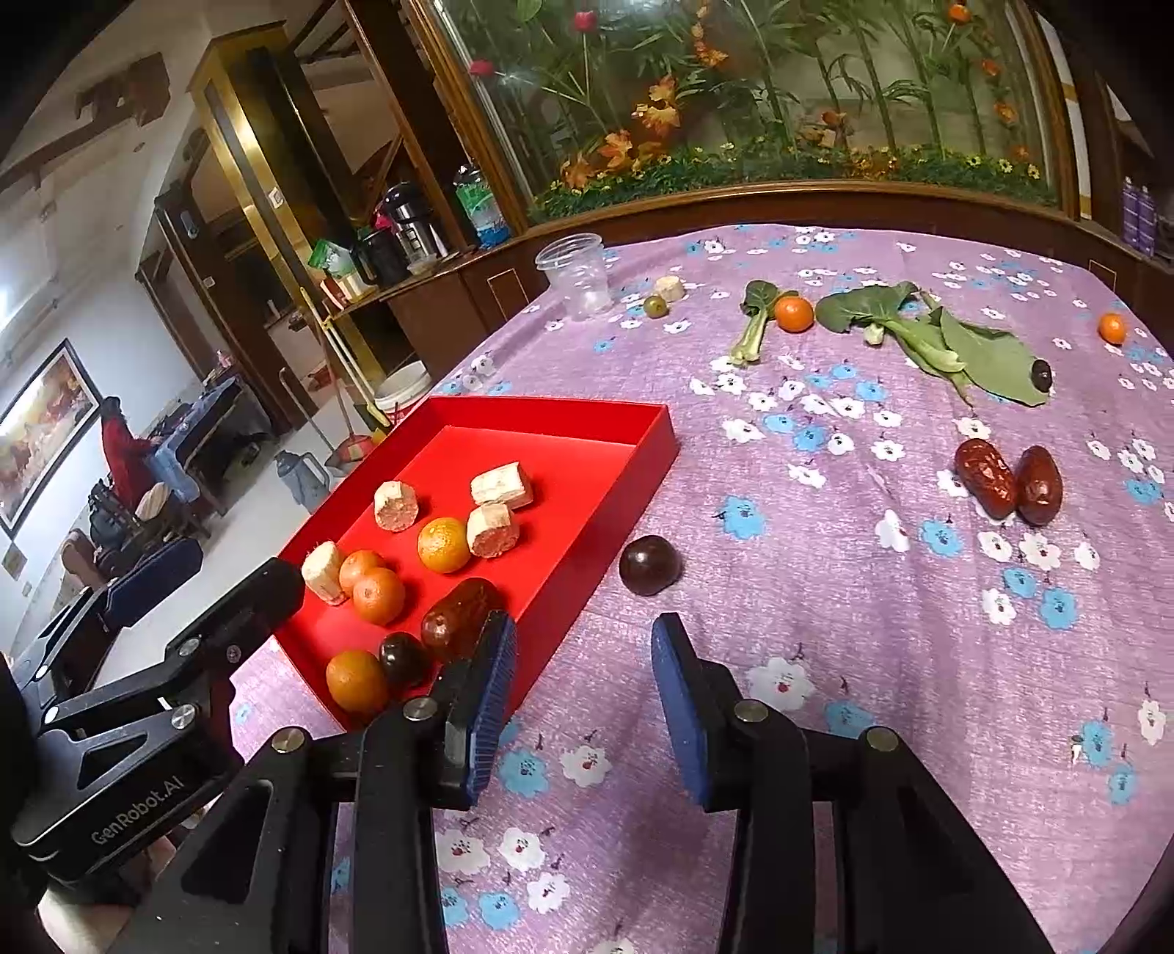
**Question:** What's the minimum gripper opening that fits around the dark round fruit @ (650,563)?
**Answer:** 2.9 cm.

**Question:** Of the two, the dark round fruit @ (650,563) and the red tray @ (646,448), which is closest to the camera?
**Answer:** The dark round fruit.

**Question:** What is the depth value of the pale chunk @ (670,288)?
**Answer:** 42.6 cm.

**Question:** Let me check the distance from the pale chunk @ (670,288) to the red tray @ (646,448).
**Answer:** 28.0 cm.

